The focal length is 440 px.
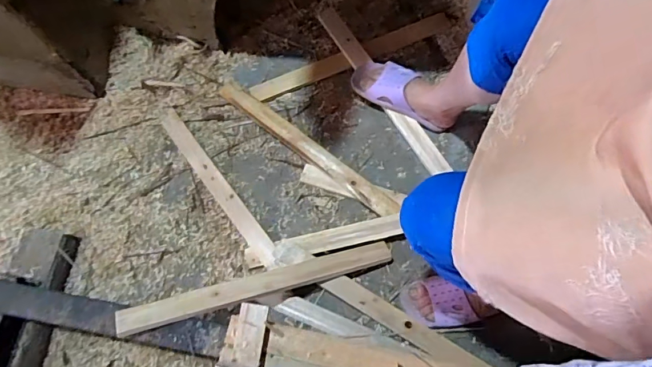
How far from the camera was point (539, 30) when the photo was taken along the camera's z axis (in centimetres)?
49.6

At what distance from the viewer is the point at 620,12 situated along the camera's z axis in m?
0.465

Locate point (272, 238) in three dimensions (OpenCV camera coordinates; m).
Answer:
(-0.111, 0.112, 0.904)

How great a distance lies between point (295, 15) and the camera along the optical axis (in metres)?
1.059

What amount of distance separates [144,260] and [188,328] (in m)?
0.239

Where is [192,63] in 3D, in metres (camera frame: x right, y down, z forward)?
(-0.302, -0.272, 0.999)

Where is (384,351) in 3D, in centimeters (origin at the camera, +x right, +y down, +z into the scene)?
(8.8, 25.1, 65.9)

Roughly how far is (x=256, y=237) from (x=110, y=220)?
32.0 centimetres

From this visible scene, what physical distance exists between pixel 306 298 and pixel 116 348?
37.5 centimetres

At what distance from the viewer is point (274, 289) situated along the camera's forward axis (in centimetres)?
77.2

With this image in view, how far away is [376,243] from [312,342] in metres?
0.257

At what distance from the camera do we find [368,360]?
0.649 m

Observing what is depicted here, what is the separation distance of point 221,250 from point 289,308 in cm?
18.8

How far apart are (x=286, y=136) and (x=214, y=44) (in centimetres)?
27.8

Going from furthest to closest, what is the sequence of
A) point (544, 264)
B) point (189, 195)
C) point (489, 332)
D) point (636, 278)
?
1. point (189, 195)
2. point (489, 332)
3. point (544, 264)
4. point (636, 278)

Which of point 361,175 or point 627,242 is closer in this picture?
point 627,242

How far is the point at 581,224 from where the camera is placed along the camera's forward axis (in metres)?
0.427

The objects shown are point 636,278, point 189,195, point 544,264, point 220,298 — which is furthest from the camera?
point 189,195

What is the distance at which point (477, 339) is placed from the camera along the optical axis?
826 mm

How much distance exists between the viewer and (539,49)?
0.499 m

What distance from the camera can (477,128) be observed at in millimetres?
947

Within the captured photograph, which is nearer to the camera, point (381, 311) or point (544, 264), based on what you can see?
point (544, 264)

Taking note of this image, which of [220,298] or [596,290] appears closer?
[596,290]
